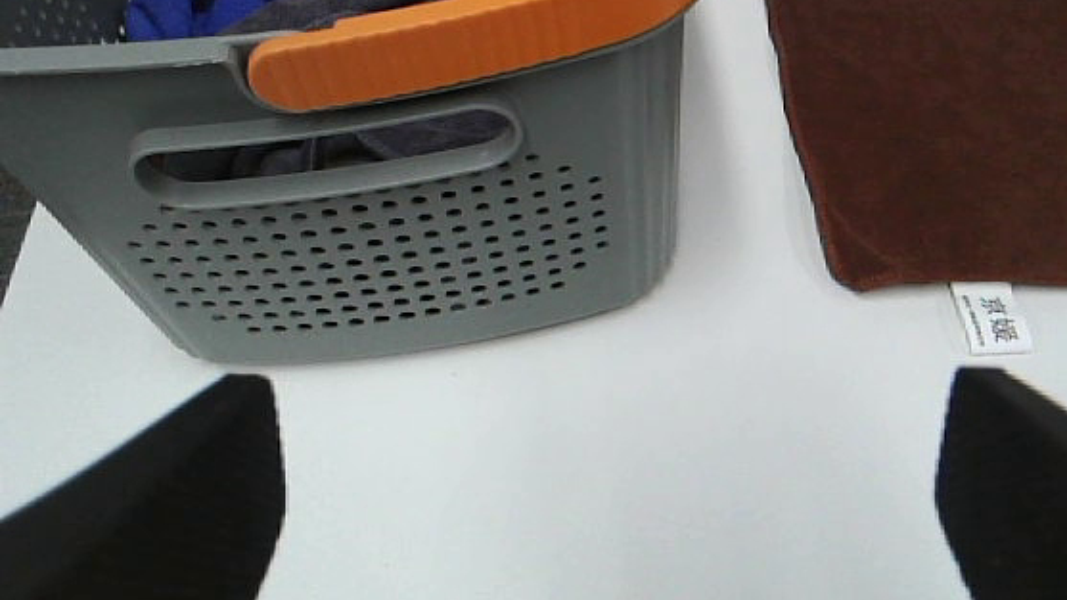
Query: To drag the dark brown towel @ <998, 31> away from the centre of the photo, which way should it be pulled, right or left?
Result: right
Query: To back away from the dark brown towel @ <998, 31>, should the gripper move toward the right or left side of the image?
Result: left
